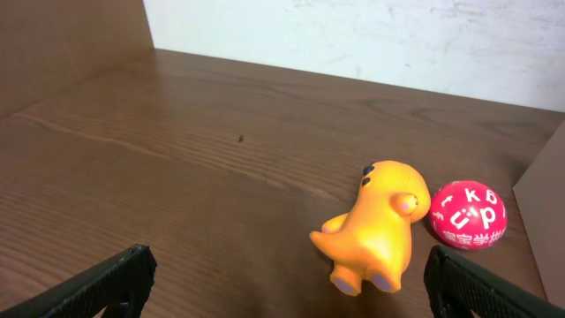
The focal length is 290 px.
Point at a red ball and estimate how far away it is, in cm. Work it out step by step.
Pixel: (468, 211)
Edges: (460, 248), (477, 182)
Span in the image = √((477 − 460)² + (248 − 182)²) = 68 px
Actual span ≈ 6.1 cm
Depth = focal length × actual span ÷ span in the image = 290 × 6.1 ÷ 68 = 26.0 cm
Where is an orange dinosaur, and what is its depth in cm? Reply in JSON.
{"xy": [364, 239], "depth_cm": 21.0}
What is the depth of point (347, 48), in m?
0.559
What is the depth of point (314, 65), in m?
0.602
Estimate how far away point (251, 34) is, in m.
0.606
